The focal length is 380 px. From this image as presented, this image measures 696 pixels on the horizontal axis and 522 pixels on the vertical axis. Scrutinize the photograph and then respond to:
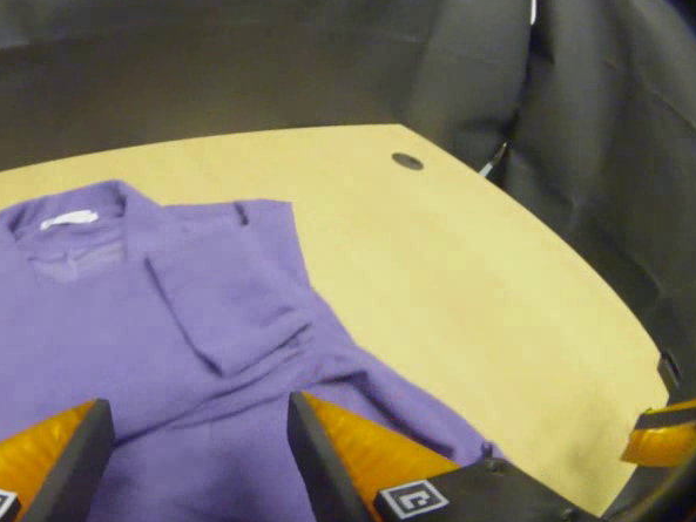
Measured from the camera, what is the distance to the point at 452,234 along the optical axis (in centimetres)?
44.1

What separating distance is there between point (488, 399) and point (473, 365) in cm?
3.7

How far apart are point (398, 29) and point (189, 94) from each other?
1.269 ft

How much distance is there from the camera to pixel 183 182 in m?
0.383

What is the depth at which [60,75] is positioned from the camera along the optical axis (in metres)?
0.291

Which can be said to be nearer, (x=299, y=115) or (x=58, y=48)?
(x=58, y=48)

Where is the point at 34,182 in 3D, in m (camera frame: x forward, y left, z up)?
(0.308, 0.347, 0.107)

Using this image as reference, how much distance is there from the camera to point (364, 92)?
0.614 m

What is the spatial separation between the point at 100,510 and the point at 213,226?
0.253m

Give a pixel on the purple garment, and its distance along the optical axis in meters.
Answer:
(109, 336), 0.193 meters

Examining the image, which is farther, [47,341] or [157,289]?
[157,289]

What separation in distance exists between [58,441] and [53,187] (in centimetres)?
36.8

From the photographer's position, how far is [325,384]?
0.236m

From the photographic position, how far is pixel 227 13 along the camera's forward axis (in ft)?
1.211

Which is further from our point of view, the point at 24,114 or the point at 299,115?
the point at 299,115

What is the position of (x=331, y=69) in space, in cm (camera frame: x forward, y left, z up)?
(53.9, 0.0, 34.4)

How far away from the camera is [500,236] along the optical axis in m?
0.475

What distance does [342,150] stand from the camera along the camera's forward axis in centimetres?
54.6
